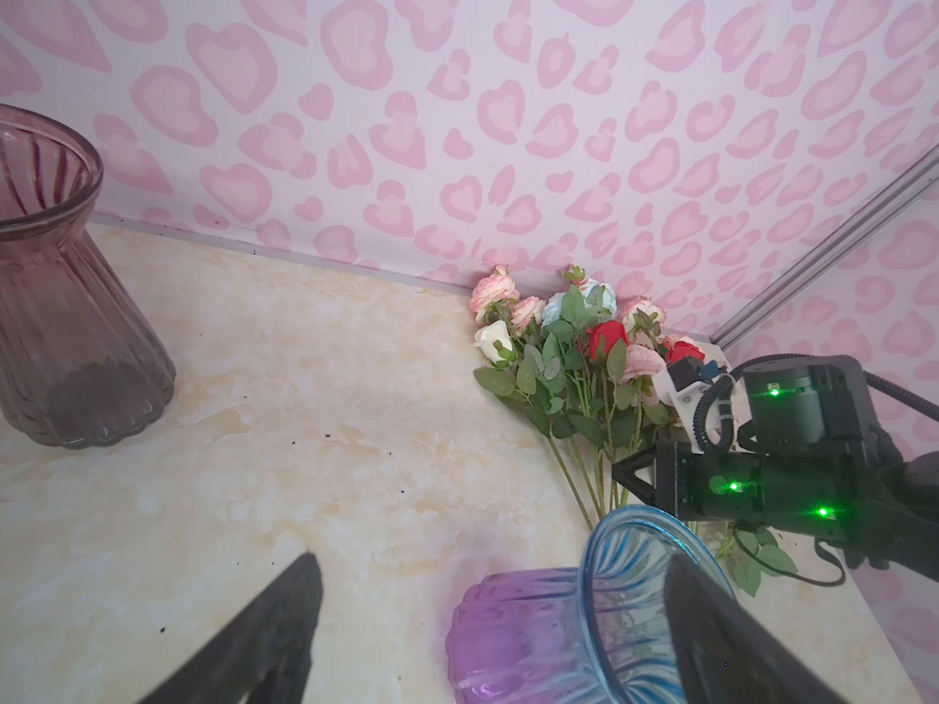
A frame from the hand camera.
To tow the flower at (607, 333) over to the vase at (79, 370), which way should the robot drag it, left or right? left
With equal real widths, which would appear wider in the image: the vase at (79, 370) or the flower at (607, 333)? the vase
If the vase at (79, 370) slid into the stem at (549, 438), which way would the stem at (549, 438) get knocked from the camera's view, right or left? right
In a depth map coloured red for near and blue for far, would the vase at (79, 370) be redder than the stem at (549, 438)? yes
